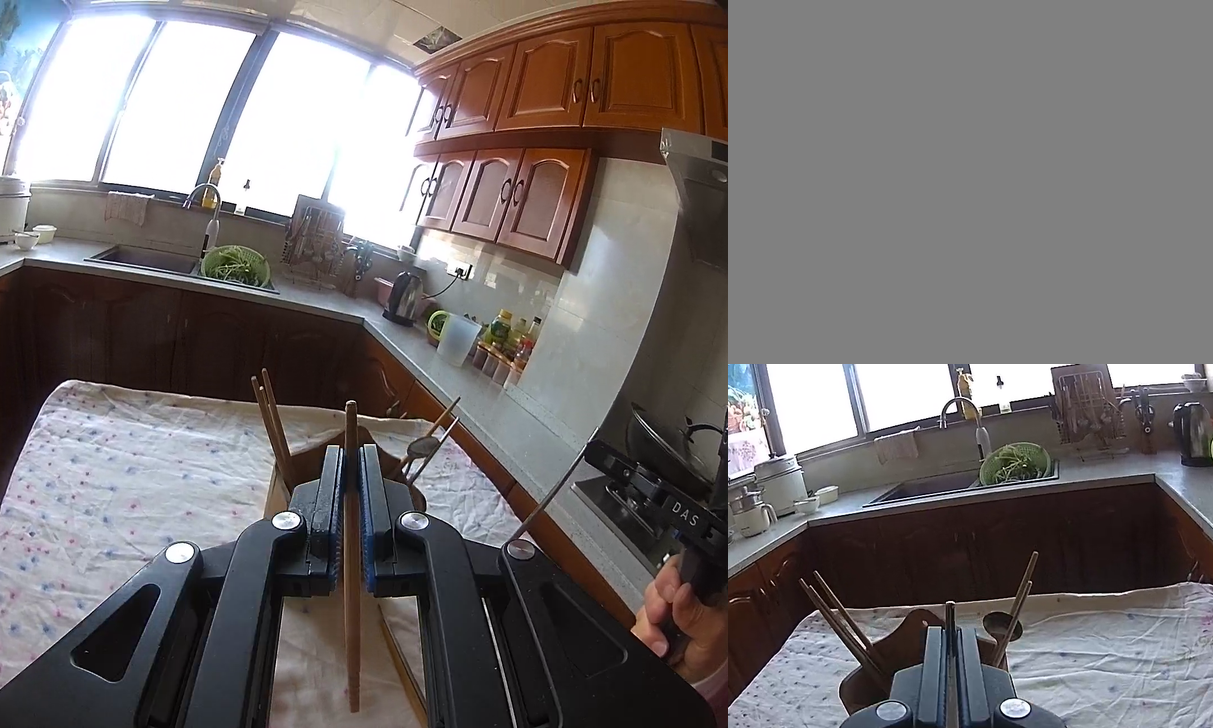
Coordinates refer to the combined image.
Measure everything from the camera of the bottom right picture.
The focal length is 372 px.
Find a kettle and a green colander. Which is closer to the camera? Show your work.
Kettle: pixel (1194, 442), depth ≈ 106.7 cm
Green colander: pixel (1016, 466), depth ≈ 151.0 cm
Depths: 106.7 < 151.0
Closer to the camera: kettle
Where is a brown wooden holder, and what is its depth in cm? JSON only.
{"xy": [856, 686], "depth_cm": 33.5}
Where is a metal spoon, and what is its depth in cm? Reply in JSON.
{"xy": [1001, 626], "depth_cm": 30.2}
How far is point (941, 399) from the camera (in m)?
1.98
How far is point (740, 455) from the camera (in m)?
2.03
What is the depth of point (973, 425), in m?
1.77
